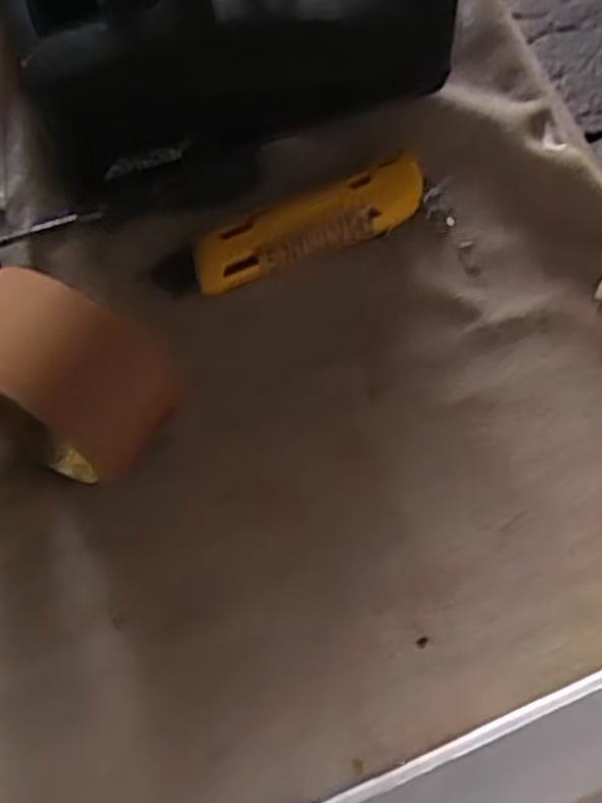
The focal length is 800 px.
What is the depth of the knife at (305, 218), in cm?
40.5
